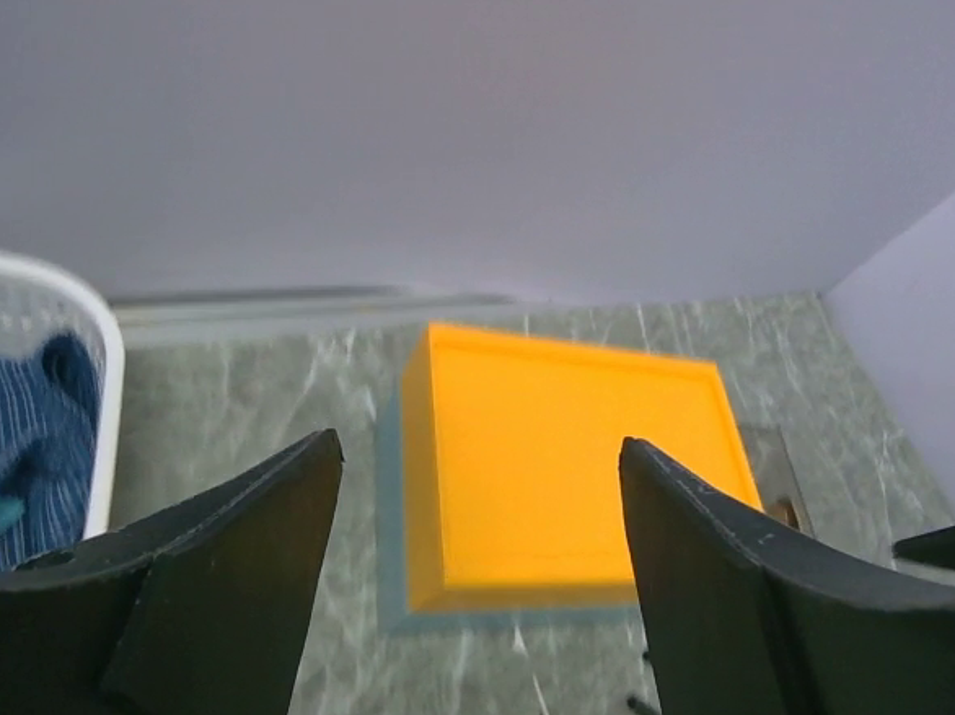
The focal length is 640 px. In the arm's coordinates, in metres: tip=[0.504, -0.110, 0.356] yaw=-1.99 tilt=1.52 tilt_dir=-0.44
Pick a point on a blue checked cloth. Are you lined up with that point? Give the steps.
Blue checked cloth: at (41, 398)
Where the gripper would land, going straight down: (297, 689)
Gap right in the image ≈ -0.185 m
Gap up in the image ≈ 0.133 m
Image right, in the arm's axes = (cos(yaw), sin(yaw)) = (cos(-1.99), sin(-1.99)) = (-0.407, -0.913)
Image up, in the arm's axes = (-sin(yaw), cos(yaw)) = (0.913, -0.407)
Move = gap right × image right + gap up × image up = -0.185 × (-0.407, -0.913) + 0.133 × (0.913, -0.407) = (0.197, 0.115) m
Goal = tip + move = (0.504, -0.110) + (0.197, 0.115) = (0.701, 0.005) m
Distance to move = √(0.197² + 0.115²) = 0.228 m
Lined up (within 0.02 m)? 0.228 ≥ 0.02, so no
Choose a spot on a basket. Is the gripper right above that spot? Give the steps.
Basket: at (35, 300)
Where the gripper would land, going straight down: (297, 689)
Gap right in the image ≈ -0.210 m
Gap up in the image ≈ 0.190 m
Image right, in the arm's axes = (cos(yaw), sin(yaw)) = (cos(-1.99), sin(-1.99)) = (-0.407, -0.913)
Image up, in the arm's axes = (-sin(yaw), cos(yaw)) = (0.913, -0.407)
Move = gap right × image right + gap up × image up = -0.210 × (-0.407, -0.913) + 0.190 × (0.913, -0.407) = (0.259, 0.114) m
Goal = tip + move = (0.504, -0.110) + (0.259, 0.114) = (0.763, 0.004) m
Distance to move = √(0.259² + 0.114²) = 0.283 m
Lined up (within 0.02 m)? 0.283 ≥ 0.02, so no
